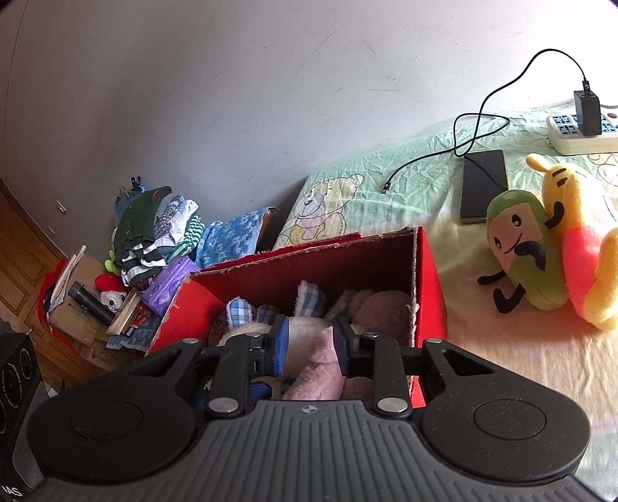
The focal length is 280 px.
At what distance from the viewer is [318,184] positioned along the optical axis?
0.632 m

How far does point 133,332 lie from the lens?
650 mm

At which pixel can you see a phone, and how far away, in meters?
(482,185), 0.358 meters

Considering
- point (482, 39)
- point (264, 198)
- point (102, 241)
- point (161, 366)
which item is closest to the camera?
point (161, 366)

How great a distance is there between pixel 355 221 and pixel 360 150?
0.238m

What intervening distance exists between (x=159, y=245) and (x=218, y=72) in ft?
1.486

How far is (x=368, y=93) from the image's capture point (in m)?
0.516

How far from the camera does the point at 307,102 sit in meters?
0.563

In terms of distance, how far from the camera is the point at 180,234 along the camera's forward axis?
69.2 cm

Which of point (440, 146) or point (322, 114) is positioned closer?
point (440, 146)

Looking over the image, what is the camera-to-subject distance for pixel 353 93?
524 mm

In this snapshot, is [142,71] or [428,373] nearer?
[428,373]

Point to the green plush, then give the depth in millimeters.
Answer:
(521, 254), 194 millimeters

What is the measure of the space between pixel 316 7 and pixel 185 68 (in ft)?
1.136

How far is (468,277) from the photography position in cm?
28.5

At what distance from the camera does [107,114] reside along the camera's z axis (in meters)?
0.678

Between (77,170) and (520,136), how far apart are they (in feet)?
4.916

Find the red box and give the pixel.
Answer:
[429,293]

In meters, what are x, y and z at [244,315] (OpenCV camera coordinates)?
(-0.075, 0.073, 0.314)

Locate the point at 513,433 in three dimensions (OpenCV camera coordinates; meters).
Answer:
(0.041, 0.037, 0.039)

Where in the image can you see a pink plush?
(315, 370)
